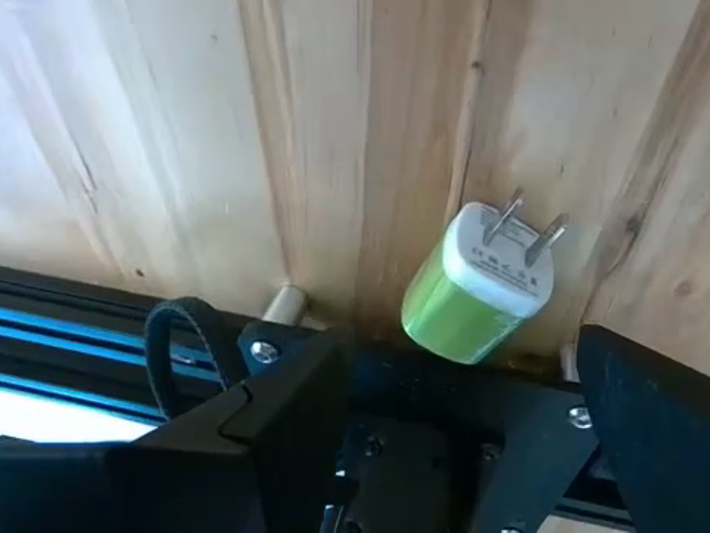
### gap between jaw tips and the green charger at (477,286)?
1.7 cm

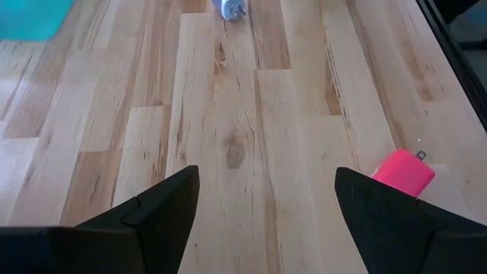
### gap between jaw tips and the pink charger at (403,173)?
14.1 cm

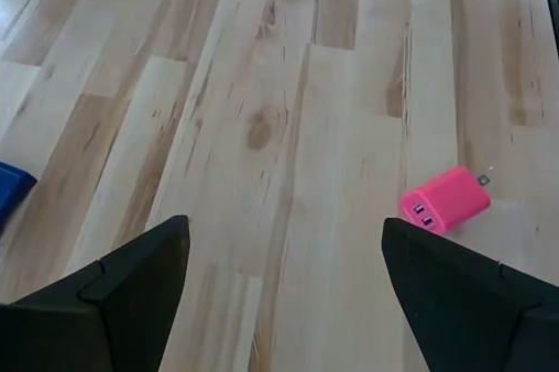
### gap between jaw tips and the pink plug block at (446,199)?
16.4 cm

